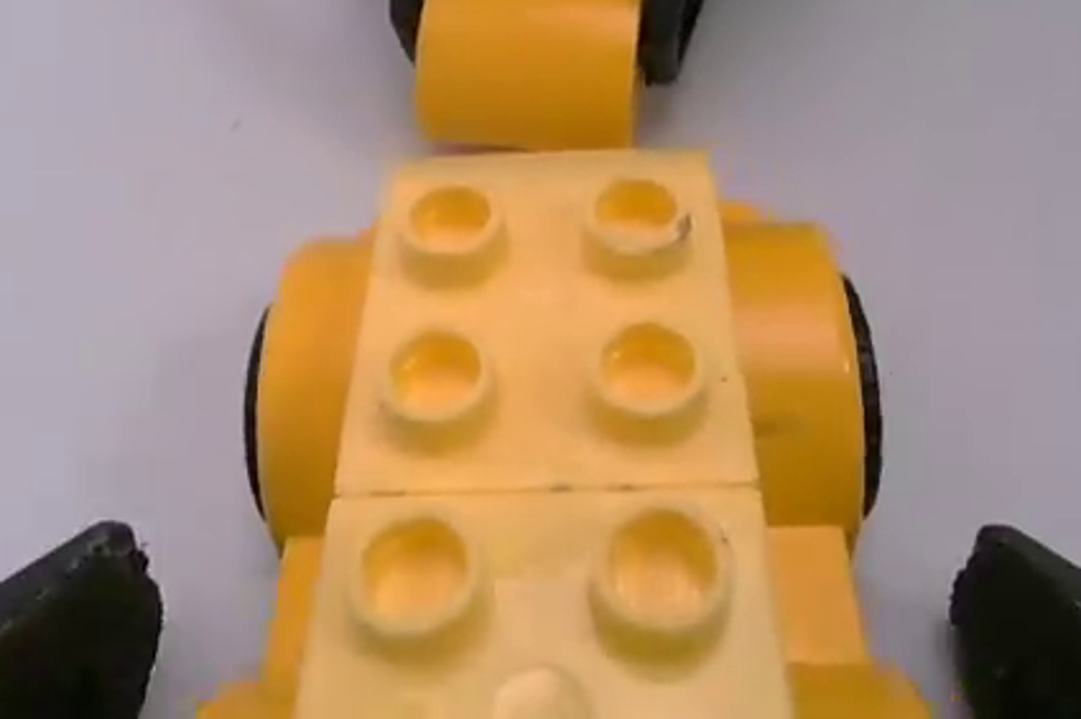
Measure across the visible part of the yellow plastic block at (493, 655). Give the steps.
Physical size ≈ 3.1 cm
Edge pixels: (307, 655), (778, 655)
Size in pixels = 778 − 307 = 471 px
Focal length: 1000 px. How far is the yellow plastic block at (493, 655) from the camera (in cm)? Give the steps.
Distance = focal length × physical size ÷ size in pixels = 1000 × 3.1 ÷ 471 = 6.6 cm
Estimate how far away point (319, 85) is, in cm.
17.6
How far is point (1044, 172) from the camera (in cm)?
14.9
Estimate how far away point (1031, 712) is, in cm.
8.2
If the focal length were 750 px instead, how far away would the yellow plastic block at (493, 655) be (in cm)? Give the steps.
Distance = focal length × physical size ÷ size in pixels = 750 × 3.1 ÷ 471 = 4.9 cm
